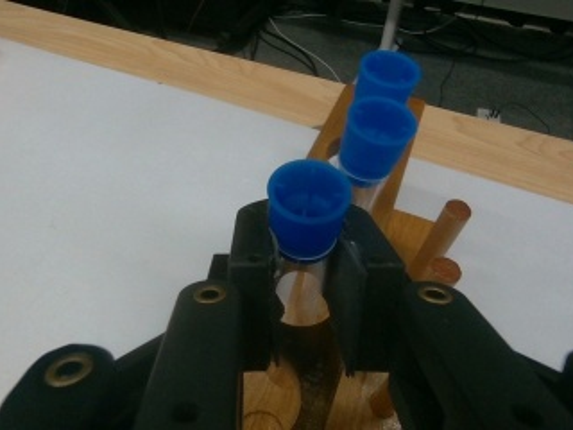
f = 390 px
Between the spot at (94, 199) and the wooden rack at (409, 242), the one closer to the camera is the wooden rack at (409, 242).
